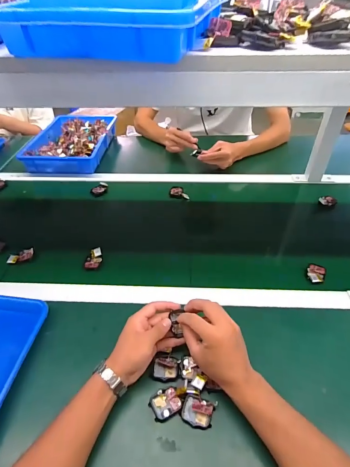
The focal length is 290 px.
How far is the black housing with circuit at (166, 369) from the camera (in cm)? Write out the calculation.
Edges: (152, 368), (178, 368)
Real size ≈ 4.3 cm
Size in pixels = 178 - 152 = 26 px
Distance from the camera = focal length × real size / size in pixels = 290 × 4.3 / 26 = 48.0 cm
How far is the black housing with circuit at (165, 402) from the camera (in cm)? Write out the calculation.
Edges: (152, 411), (180, 397)
Real size ≈ 4.8 cm
Size in pixels = √((180 - 152)² + (411 - 397)²) = 31 px
Distance from the camera = focal length × real size / size in pixels = 290 × 4.8 / 31 = 44.9 cm
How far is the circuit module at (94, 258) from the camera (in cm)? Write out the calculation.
Edges: (100, 247), (87, 270)
Real size ≈ 6.0 cm
Size in pixels = √((100 - 87)² + (270 - 247)²) = 26 px
Distance from the camera = focal length × real size / size in pixels = 290 × 6.0 / 26 = 66.9 cm
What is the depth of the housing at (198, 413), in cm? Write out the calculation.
Edges: (182, 407), (212, 417)
Real size ≈ 4.7 cm
Size in pixels = √((212 - 182)² + (417 - 407)²) = 32 px
Distance from the camera = focal length × real size / size in pixels = 290 × 4.7 / 32 = 42.6 cm
